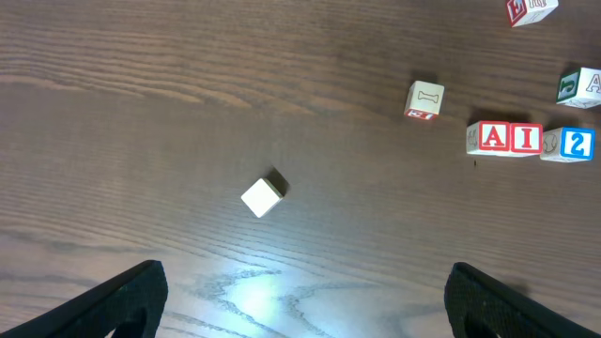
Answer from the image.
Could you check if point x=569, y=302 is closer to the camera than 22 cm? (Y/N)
N.
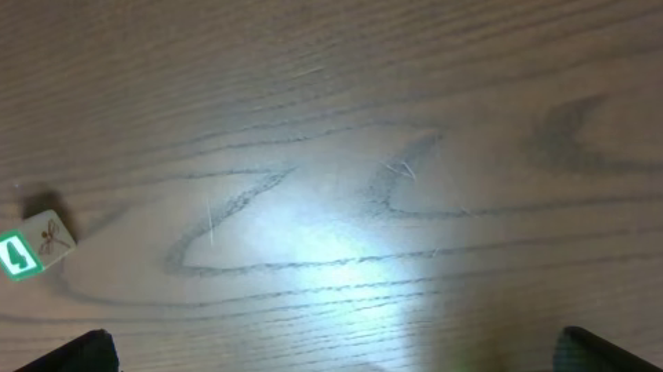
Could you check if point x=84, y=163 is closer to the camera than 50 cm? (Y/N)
Y.
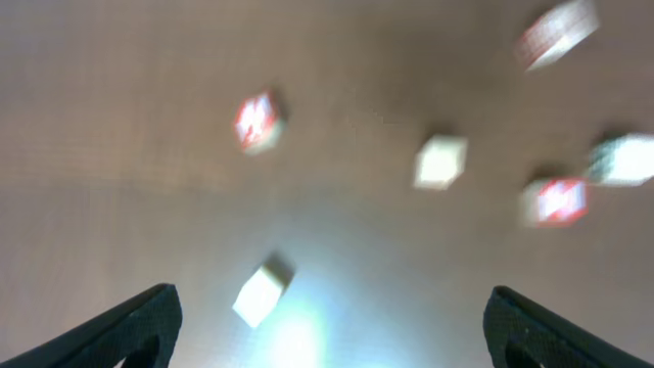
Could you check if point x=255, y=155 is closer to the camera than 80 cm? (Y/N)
Y.
